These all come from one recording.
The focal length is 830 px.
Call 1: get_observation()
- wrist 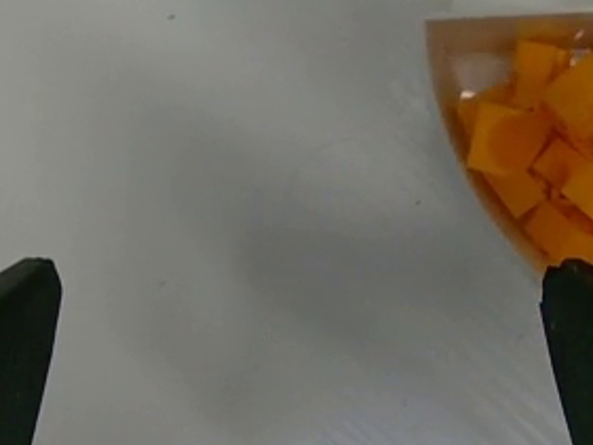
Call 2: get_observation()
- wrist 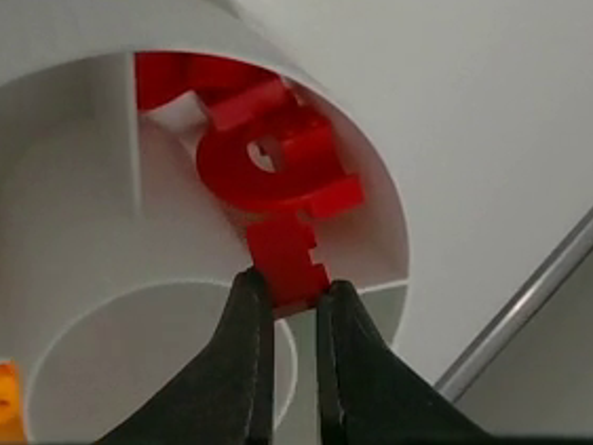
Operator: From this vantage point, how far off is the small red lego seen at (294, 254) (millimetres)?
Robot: 139 millimetres.
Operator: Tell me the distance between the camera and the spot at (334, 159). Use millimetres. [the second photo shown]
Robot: 239 millimetres.
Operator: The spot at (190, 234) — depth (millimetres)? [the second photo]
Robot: 194 millimetres.
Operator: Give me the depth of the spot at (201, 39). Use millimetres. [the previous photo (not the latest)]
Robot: 270 millimetres.
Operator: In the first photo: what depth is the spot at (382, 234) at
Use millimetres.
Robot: 264 millimetres.
